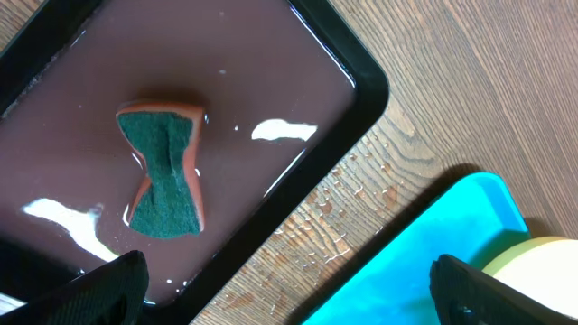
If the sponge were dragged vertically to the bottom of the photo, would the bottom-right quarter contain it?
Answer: no
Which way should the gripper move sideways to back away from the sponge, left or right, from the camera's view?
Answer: right
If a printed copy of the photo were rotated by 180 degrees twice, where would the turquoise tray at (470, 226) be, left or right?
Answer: right
